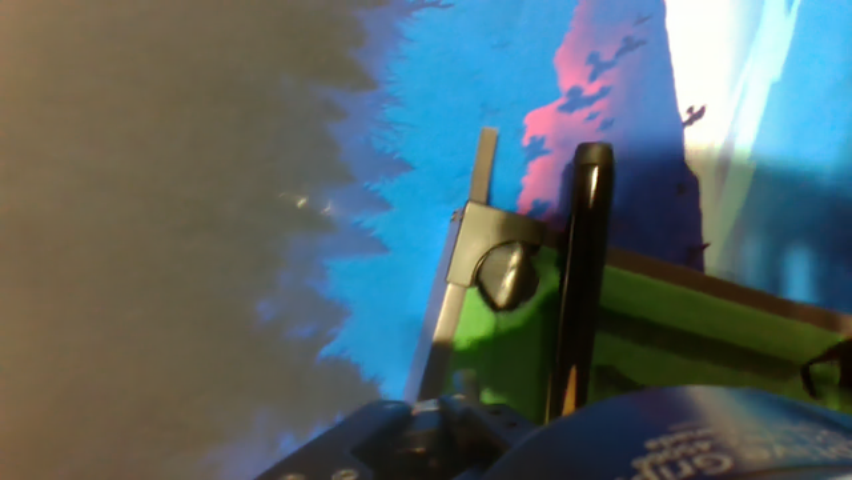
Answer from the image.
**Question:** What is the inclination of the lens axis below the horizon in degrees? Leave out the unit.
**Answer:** 87

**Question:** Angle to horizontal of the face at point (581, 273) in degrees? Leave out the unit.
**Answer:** 15

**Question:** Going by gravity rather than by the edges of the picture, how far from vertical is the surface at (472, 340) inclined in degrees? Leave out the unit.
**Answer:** 77

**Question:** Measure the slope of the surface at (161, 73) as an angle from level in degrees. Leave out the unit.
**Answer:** 0

